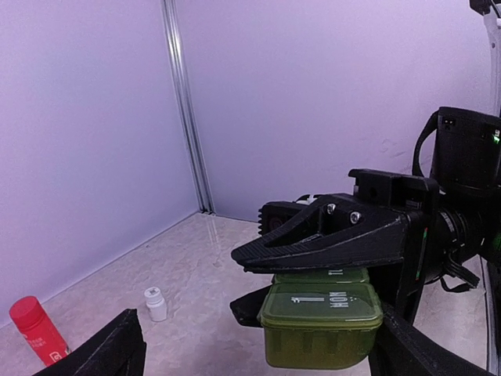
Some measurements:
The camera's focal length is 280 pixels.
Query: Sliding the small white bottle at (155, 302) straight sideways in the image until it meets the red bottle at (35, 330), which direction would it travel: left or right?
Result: left
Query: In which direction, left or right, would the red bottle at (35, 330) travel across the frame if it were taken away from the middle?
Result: left
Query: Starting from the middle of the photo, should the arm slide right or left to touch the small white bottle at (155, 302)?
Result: left
